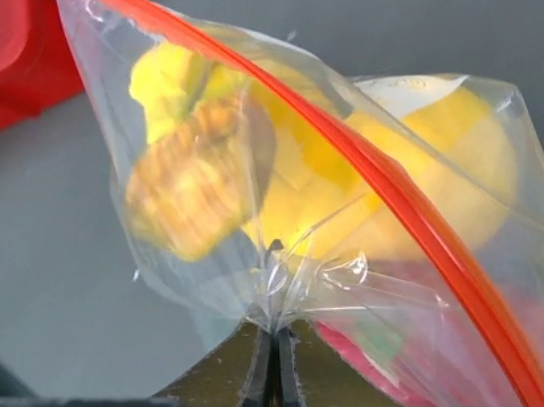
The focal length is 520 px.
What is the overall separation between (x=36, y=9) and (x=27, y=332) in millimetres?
232

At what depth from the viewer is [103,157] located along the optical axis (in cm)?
38.5

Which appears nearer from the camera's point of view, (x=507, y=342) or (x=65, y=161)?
(x=507, y=342)

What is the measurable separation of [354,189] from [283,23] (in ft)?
0.682

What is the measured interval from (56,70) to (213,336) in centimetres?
20.9

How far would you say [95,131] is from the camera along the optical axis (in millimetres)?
393

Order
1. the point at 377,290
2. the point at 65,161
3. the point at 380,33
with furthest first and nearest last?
the point at 65,161 → the point at 380,33 → the point at 377,290

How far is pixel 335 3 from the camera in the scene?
1.042 ft

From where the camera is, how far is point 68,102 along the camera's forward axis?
0.412 m

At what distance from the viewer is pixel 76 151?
0.400m

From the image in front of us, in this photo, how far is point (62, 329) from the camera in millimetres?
379

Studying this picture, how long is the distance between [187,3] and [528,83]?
0.234 meters

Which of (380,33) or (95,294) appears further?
(95,294)

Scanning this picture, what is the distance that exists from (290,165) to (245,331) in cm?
6.0

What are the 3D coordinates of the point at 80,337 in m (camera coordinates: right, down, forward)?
(-0.137, 0.096, 0.370)

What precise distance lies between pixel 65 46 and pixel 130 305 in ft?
0.594

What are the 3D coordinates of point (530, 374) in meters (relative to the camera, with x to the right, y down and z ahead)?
(0.059, 0.039, 0.114)

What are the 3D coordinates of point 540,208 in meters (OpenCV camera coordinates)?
(0.122, 0.002, 0.231)

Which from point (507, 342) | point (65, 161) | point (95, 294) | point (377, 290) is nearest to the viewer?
point (507, 342)

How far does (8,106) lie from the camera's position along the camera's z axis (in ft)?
1.266

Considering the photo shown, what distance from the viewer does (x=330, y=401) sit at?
7.9 centimetres

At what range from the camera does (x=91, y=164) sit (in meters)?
0.390

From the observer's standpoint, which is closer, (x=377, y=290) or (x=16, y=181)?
(x=377, y=290)
